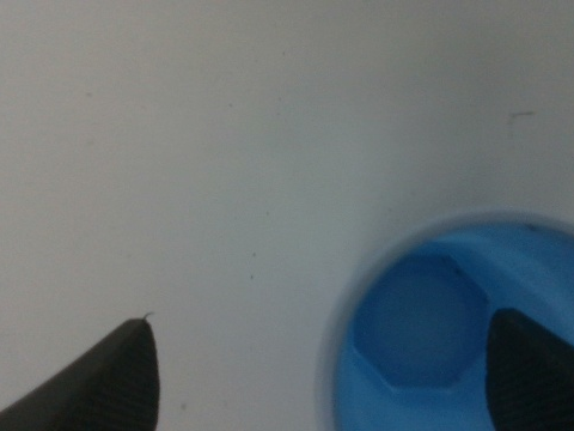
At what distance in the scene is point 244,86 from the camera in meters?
0.186

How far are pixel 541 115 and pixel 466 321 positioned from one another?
2.93 inches

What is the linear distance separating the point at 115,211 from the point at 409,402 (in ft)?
0.391

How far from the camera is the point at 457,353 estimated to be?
0.596 feet

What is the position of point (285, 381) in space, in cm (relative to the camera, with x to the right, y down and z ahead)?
(-0.1, 5.6, 18.3)

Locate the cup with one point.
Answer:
[483, 329]

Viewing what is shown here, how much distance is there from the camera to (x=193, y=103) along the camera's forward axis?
0.187m

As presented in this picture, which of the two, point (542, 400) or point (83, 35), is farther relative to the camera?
point (83, 35)

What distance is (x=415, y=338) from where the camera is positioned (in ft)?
0.598

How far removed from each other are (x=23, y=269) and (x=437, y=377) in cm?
14.5

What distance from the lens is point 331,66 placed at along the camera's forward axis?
0.605 ft

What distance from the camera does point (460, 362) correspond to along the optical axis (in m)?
0.181

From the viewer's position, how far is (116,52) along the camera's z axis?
188mm

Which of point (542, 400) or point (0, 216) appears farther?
point (0, 216)

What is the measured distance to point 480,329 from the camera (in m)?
0.181

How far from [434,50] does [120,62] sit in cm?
10.7

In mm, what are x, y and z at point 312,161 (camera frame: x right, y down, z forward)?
(9, -19, 184)

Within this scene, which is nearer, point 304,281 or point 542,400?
point 542,400
